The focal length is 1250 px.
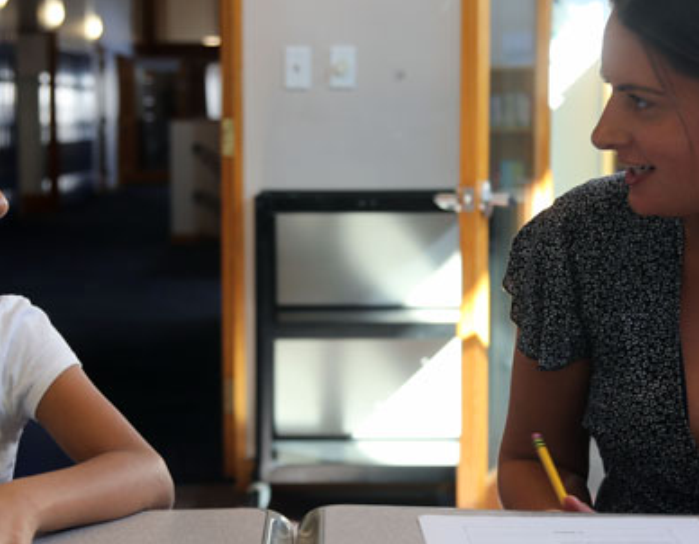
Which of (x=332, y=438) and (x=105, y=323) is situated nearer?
(x=332, y=438)

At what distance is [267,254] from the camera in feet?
12.3

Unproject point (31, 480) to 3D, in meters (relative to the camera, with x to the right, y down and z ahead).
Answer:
(-0.30, 0.19, 1.16)

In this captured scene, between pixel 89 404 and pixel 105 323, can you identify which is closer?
pixel 89 404

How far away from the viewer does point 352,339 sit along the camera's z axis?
3.85m

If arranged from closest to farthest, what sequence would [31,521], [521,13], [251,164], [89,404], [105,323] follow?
[31,521] → [89,404] → [521,13] → [251,164] → [105,323]

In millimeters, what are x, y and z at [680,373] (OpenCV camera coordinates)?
(377, 116, 1434)

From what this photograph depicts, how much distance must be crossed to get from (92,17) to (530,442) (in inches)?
654

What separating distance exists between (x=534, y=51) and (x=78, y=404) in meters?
2.22

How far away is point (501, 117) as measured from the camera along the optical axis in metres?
3.23

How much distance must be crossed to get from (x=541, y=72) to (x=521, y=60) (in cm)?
8

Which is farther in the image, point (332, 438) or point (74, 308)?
point (74, 308)

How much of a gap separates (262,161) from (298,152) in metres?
0.12

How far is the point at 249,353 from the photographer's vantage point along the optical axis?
3949 mm

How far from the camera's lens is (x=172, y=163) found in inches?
421

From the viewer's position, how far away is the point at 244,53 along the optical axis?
3.86 m

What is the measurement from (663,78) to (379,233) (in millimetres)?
2494

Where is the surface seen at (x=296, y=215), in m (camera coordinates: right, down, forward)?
(-0.17, -0.18, 3.93)

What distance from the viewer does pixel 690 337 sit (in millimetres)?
1463

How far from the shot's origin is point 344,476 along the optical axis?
3.72 meters

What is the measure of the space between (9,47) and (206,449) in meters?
9.88

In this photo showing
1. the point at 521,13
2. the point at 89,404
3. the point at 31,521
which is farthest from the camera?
the point at 521,13

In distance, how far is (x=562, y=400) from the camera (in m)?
1.56
